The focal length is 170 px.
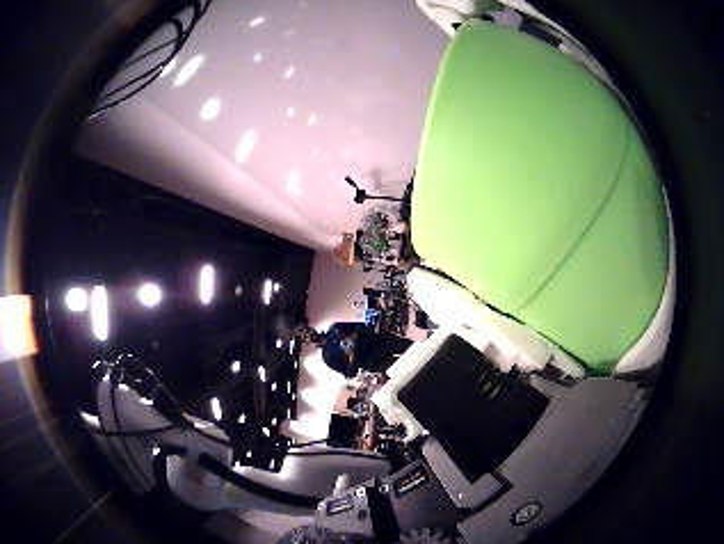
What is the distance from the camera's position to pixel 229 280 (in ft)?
11.023

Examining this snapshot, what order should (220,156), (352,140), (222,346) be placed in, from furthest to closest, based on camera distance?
(222,346), (220,156), (352,140)

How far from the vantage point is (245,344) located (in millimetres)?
3828

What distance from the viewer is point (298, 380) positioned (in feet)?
20.169

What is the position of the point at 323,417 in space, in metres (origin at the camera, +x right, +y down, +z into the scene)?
(-1.547, 5.805, 5.635)

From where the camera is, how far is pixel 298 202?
1811mm

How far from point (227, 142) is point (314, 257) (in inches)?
250.50

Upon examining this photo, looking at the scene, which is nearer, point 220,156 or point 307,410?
point 220,156

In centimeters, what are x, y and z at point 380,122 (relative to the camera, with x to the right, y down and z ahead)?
(7.8, -64.0, 59.5)

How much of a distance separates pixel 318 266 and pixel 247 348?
13.037 ft

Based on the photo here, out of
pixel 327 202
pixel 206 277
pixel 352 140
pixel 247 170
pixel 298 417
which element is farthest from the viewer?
pixel 298 417

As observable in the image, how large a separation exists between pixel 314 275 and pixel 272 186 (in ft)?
18.505

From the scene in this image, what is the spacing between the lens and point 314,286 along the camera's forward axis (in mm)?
6860

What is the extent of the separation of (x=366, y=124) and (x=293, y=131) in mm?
393

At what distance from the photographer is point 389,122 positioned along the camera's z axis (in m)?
0.586

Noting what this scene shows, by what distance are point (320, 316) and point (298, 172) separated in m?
6.171

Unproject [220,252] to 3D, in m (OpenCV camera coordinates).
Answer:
(-3.004, -0.398, 3.056)

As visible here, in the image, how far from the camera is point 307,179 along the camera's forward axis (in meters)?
1.255

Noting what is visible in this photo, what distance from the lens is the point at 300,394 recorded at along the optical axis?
598.5 centimetres

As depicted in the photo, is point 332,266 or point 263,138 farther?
point 332,266

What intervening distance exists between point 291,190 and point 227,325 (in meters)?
3.590

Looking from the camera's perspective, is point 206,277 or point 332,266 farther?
point 332,266

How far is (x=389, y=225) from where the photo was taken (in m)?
1.527
